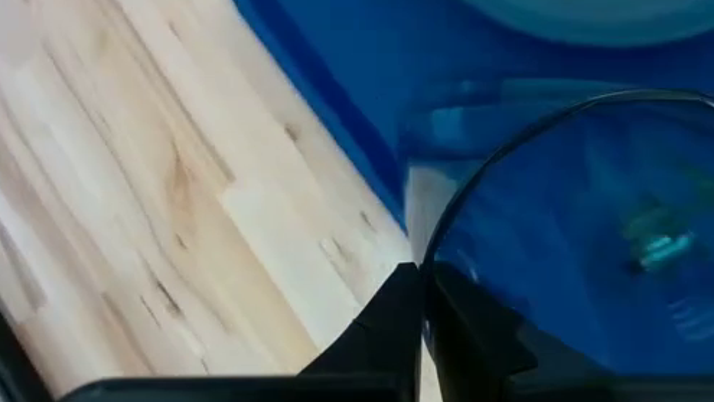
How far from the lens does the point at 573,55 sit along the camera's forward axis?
262 mm

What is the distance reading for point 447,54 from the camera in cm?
28.3

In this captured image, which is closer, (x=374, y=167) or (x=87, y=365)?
(x=374, y=167)

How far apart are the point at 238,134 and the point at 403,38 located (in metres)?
0.13

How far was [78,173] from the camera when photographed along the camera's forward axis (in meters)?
0.37

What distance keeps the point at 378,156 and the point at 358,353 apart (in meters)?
0.23

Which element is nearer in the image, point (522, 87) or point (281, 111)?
point (522, 87)

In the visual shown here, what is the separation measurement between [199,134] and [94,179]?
0.10m

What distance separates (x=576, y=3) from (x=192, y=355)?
343 mm

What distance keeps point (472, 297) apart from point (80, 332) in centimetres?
39.1

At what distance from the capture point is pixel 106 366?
37.5 centimetres

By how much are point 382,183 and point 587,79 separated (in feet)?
0.44

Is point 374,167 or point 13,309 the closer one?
point 374,167

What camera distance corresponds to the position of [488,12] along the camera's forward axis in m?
0.24

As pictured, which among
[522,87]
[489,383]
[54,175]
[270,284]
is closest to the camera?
[489,383]

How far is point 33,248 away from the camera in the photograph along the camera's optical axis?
38.7 cm

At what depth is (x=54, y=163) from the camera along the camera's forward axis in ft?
1.23

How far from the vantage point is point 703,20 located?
0.21m

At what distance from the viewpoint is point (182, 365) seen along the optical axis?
0.35m

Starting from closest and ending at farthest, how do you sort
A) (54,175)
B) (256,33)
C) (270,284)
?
1. (256,33)
2. (270,284)
3. (54,175)

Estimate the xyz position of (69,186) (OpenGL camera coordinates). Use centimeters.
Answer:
(-22.2, 1.1, -37.2)

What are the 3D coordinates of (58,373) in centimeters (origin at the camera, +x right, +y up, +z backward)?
(-24.2, -14.1, -38.9)

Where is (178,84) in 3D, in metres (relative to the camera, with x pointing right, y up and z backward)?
(-0.126, 0.083, -0.338)
